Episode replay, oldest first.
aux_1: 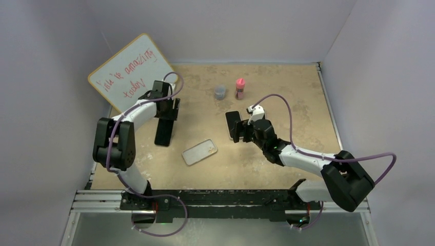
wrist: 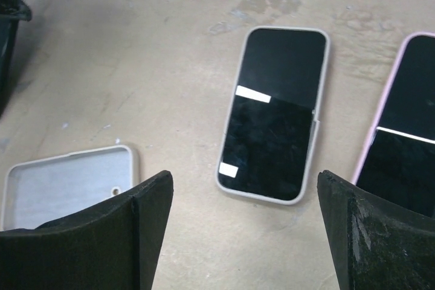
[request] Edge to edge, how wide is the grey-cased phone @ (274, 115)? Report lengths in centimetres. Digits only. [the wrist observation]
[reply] 7.5
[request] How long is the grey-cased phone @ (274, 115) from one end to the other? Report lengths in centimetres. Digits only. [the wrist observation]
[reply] 15.0
